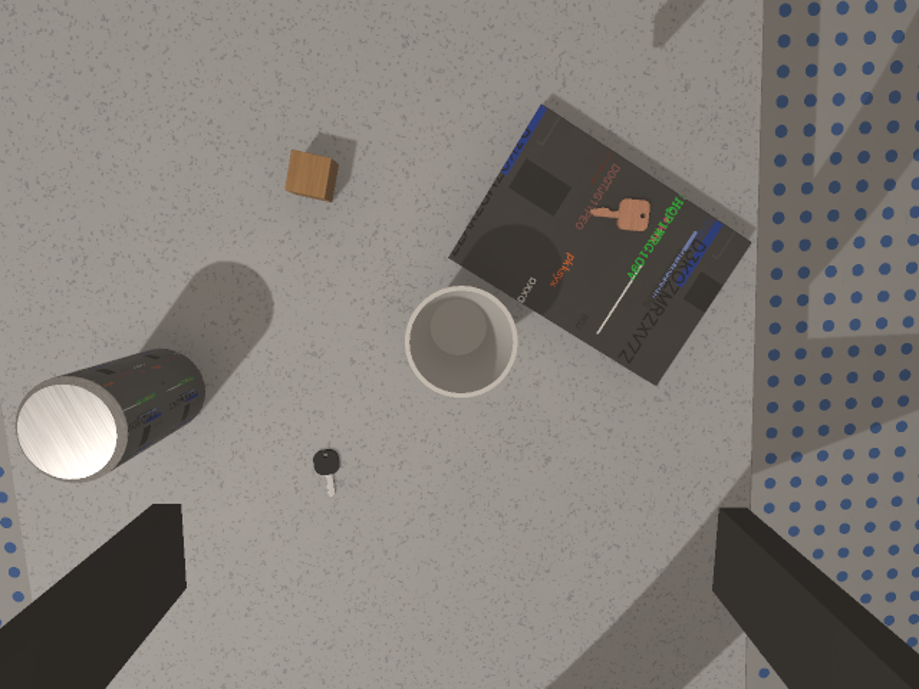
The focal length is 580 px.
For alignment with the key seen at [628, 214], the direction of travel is right.
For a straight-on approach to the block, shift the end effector 4 inches left and 5 inches up.
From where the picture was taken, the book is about 17 inches away.
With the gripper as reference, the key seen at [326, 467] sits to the left.
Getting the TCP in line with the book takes 4 inches right and 2 inches up.
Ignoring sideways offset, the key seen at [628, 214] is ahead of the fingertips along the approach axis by 13 inches.
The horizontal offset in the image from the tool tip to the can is 8 inches left.
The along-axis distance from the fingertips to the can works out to 9 inches.
